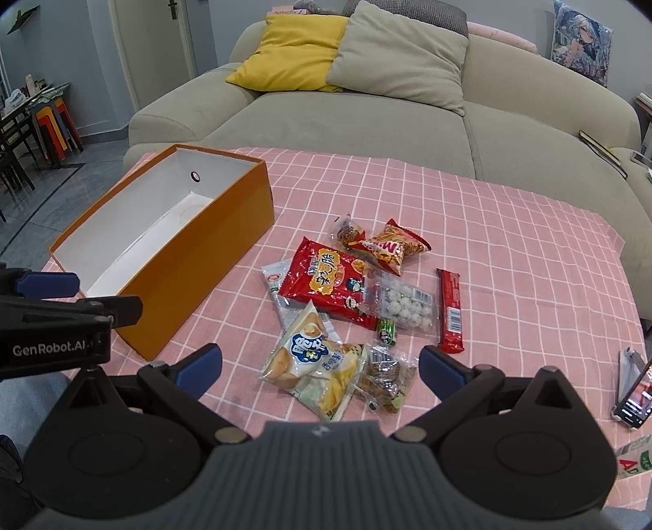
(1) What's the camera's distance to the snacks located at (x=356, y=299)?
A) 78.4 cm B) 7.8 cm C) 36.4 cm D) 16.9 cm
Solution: C
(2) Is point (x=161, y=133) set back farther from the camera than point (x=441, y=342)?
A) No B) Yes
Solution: B
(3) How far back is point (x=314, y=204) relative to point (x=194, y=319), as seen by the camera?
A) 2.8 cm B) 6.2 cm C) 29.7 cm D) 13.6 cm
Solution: D
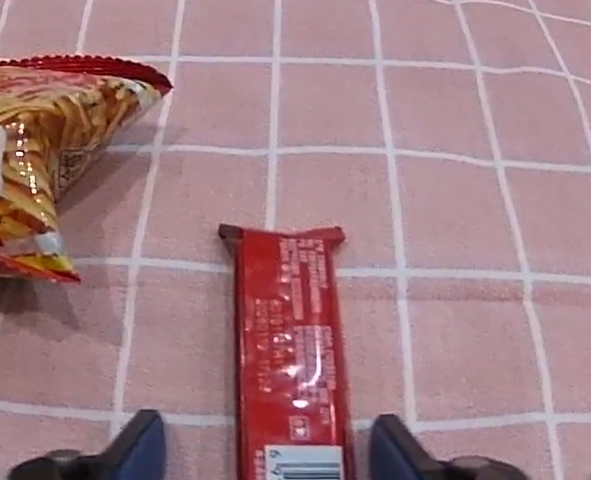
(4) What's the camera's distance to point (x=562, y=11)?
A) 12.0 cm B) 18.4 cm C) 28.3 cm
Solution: C
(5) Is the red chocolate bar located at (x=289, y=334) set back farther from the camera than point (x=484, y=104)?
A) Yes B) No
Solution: B
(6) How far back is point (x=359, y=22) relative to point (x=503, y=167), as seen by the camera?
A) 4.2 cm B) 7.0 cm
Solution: A
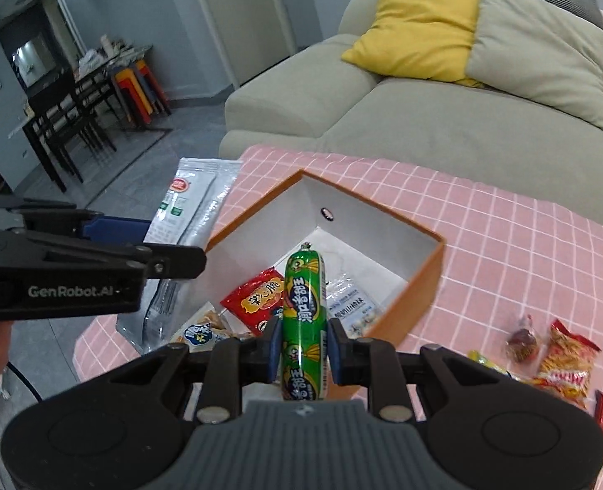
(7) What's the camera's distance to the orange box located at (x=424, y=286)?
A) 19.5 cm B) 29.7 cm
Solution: B
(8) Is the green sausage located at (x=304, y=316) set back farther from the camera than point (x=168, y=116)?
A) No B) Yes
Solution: A
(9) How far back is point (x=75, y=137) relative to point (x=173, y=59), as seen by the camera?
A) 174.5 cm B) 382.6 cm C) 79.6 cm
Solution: C
